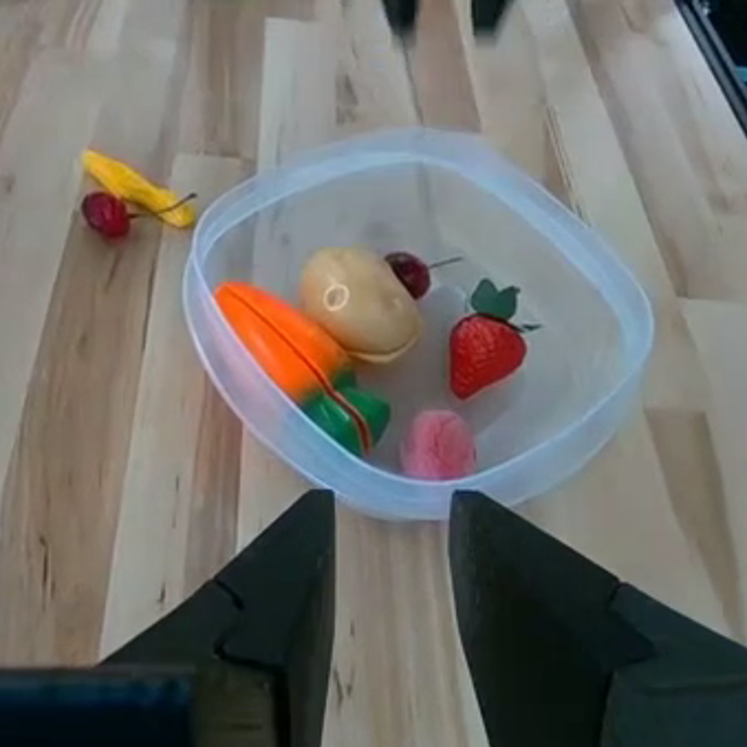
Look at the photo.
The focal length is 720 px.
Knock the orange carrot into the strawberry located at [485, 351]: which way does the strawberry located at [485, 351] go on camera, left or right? right
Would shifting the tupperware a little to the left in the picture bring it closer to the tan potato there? yes
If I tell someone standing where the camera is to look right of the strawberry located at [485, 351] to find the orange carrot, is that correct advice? no
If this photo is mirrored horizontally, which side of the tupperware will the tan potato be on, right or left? right
